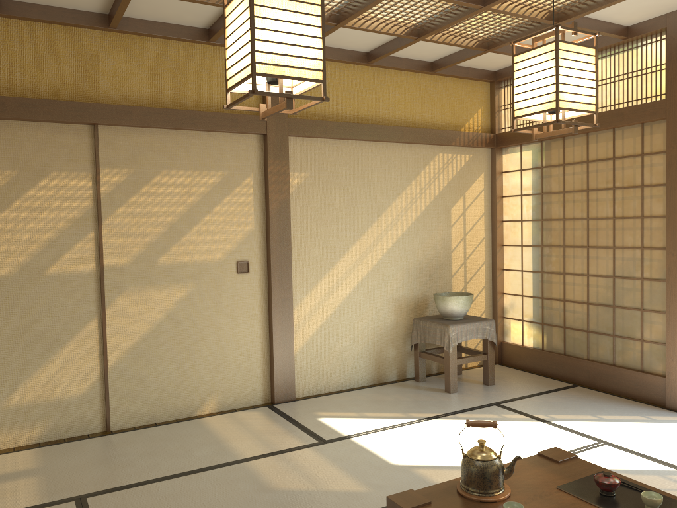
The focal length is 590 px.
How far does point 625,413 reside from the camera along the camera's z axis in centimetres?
441

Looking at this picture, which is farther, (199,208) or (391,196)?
(391,196)

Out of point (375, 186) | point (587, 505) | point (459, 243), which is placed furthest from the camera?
point (459, 243)

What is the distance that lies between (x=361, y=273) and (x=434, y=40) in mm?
2062

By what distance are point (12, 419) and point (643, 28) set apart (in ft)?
17.9

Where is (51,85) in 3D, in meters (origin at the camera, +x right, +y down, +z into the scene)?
(-1.98, -1.16, 4.05)

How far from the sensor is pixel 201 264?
4.60 m

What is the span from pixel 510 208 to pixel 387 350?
6.35ft

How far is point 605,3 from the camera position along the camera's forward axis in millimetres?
3938

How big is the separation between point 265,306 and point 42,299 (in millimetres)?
1660

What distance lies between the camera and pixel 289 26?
1.60m

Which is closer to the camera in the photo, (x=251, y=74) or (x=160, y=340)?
(x=251, y=74)

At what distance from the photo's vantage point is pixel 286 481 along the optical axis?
11.0 ft

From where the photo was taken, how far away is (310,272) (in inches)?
199

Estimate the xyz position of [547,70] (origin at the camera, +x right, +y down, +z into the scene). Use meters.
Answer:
(0.77, -0.67, 2.15)

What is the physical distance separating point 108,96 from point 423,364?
137 inches

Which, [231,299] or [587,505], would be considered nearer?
[587,505]

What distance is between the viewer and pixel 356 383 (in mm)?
5331

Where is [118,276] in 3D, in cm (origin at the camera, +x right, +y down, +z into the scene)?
(-161, 17, 431)

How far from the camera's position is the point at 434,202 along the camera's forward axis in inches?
225

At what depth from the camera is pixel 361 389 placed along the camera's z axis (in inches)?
206

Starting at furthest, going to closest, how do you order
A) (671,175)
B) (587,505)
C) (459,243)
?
(459,243) > (671,175) > (587,505)

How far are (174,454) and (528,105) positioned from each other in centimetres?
303
